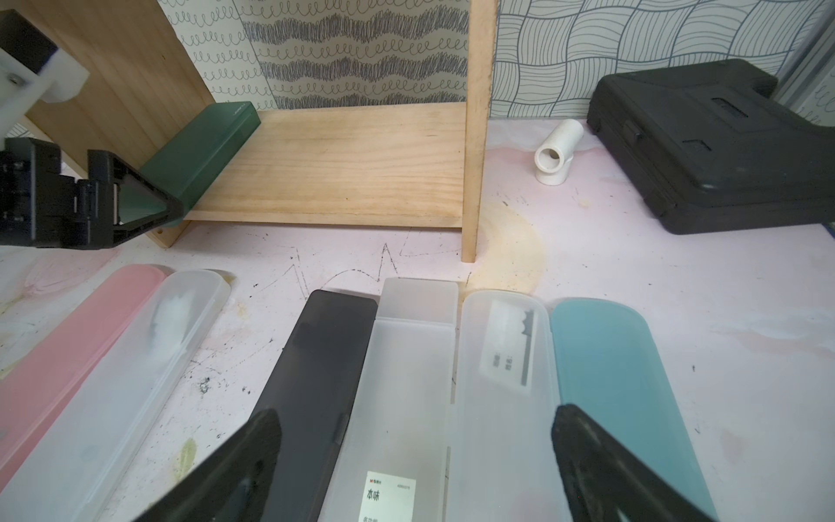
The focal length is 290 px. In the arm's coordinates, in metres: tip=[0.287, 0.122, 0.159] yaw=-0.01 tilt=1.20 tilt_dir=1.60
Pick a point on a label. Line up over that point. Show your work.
Label: pixel (387, 492)
Where the gripper would land: (433, 480)
Error right in the image: about -0.029 m
Error up in the image: about -0.005 m
Image right, in the arm's axes = (cos(yaw), sin(yaw)) = (cos(-0.01), sin(-0.01)) = (1.000, -0.010)
Image up, in the arm's axes = (-sin(yaw), cos(yaw)) = (0.010, 1.000)
Move = error right * image right + error up * image up = -0.029 * (1.000, -0.010) + (-0.005) * (0.010, 1.000) = (-0.029, -0.005) m
New position = tip + move = (0.287, 0.122) + (-0.029, -0.005) = (0.258, 0.117) m
Distance to move = sqrt((-0.029)^2 + (-0.005)^2) = 0.029 m
Lined up to begin with (within 0.02 m)? 0.029 >= 0.02, so no
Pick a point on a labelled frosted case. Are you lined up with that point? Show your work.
Labelled frosted case: pixel (120, 419)
Where the gripper would land: (433, 480)
Error right in the image: about -0.269 m
Error up in the image: about 0.042 m
Image right, in the arm's axes = (cos(yaw), sin(yaw)) = (cos(-0.01), sin(-0.01)) = (1.000, -0.010)
Image up, in the arm's axes = (-sin(yaw), cos(yaw)) = (0.010, 1.000)
Move = error right * image right + error up * image up = -0.269 * (1.000, -0.010) + 0.042 * (0.010, 1.000) = (-0.269, 0.045) m
New position = tip + move = (0.287, 0.122) + (-0.269, 0.045) = (0.018, 0.167) m
Distance to move = sqrt((-0.269)^2 + 0.045^2) = 0.273 m
Lined up (within 0.02 m)? 0.273 >= 0.02, so no
